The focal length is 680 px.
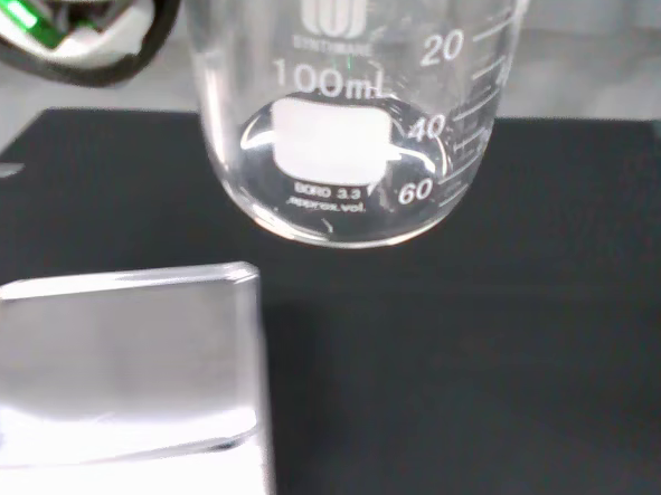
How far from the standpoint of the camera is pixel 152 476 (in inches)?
14.97

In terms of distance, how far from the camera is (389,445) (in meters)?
0.435

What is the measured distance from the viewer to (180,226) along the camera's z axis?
24.45 inches

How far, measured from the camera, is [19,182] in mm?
692

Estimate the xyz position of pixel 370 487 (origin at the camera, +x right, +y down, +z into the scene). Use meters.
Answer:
(0.024, 0.145, 0.412)

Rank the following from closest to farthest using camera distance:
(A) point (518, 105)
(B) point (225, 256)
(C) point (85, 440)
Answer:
1. (C) point (85, 440)
2. (B) point (225, 256)
3. (A) point (518, 105)

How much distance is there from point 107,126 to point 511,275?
0.484m

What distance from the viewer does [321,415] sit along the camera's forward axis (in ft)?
1.477

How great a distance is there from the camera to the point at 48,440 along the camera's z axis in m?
0.397

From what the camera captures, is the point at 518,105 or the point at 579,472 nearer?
the point at 579,472

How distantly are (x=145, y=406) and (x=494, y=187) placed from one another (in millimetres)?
404

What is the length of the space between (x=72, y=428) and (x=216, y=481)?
0.093 m

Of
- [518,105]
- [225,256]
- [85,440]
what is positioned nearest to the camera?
[85,440]

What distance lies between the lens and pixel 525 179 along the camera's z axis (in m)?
0.677

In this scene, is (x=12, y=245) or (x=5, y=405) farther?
(x=12, y=245)

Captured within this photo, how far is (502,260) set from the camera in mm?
579

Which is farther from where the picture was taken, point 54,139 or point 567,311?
point 54,139

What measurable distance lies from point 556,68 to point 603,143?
27.0 cm

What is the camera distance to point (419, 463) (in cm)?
42.6

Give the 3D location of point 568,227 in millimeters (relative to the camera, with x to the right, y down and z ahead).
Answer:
(213, -18, 614)

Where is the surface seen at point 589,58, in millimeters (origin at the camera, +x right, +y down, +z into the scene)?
(357, -260, 947)

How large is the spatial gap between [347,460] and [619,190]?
40.2 cm

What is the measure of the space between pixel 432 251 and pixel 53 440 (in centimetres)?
33.1
